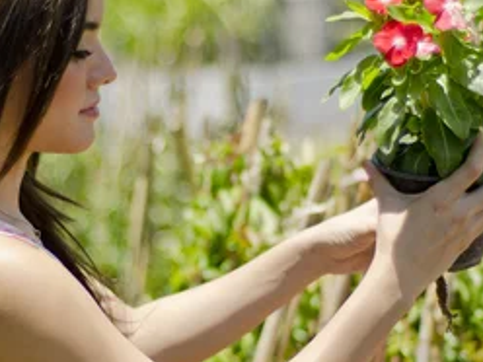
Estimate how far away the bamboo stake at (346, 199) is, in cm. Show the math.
Opposite edges: (356, 169), (326, 324)
True span ≈ 32.8 cm
Span in the image = √((356 − 326)² + (324 − 169)²) = 158 px
Focal length ≈ 1450 px
Distance = focal length × true span / span in the image = 1450 × 32.8 / 158 = 301.0 cm
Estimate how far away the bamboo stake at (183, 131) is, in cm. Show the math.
Opposite edges: (179, 75), (192, 188)
True span ≈ 34.7 cm
Span in the image = √((192 − 179)² + (188 − 75)²) = 114 px
Distance = focal length × true span / span in the image = 1450 × 34.7 / 114 = 441.4 cm
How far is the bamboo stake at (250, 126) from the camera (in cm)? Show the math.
Opposite edges: (260, 98), (243, 154)
True span ≈ 15.4 cm
Span in the image = √((260 − 243)² + (154 − 98)²) = 59 px
Distance = focal length × true span / span in the image = 1450 × 15.4 / 59 = 378.5 cm
